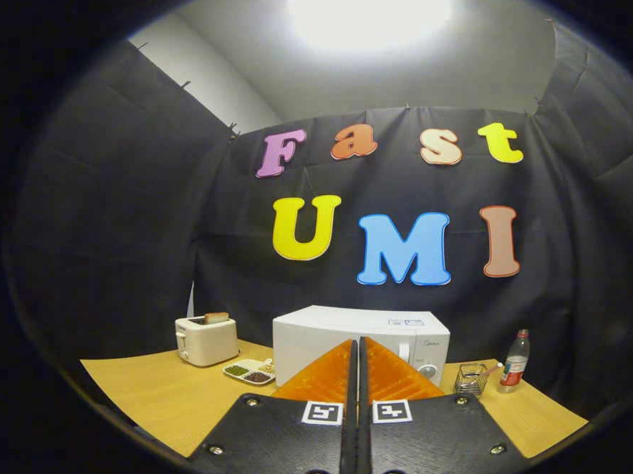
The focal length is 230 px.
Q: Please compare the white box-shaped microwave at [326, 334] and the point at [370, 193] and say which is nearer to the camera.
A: the white box-shaped microwave at [326, 334]
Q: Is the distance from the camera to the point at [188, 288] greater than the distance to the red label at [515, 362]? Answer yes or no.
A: yes
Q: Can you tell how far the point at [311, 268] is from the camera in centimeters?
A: 90.8 centimeters
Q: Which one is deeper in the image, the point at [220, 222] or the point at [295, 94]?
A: the point at [295, 94]
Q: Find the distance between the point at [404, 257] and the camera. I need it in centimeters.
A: 78.1 centimeters
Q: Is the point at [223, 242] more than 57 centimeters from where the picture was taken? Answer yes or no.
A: yes
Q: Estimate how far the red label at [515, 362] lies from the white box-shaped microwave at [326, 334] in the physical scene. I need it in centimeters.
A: 46.5 centimeters
